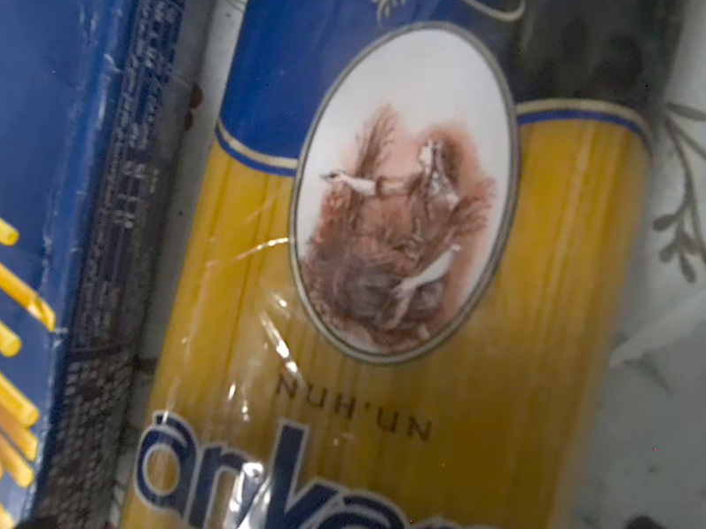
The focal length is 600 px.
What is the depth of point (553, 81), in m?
0.101
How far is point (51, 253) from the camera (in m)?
0.105
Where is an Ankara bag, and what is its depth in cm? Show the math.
Location: (402, 447)
Edge pixels: (206, 172), (626, 276)
Size in pixels = √((626 - 206)² + (276 - 172)²) = 433 px
Physical size ≈ 8.0 cm
Distance from the camera = focal length · physical size / size in pixels = 600 · 8.0 / 433 = 11.1 cm
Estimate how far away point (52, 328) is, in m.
0.105
